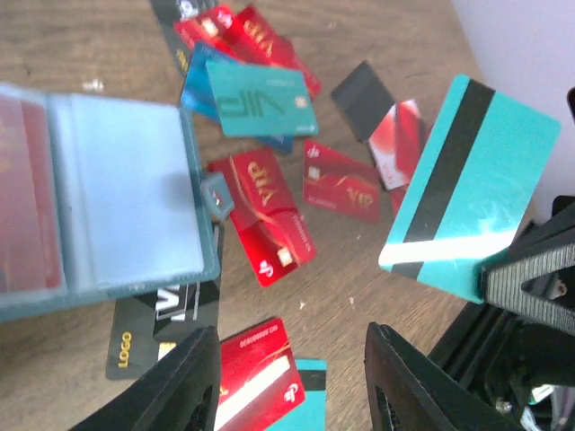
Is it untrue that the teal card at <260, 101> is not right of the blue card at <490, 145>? no
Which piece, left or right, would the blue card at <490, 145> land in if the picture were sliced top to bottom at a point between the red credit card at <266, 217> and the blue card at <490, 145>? right
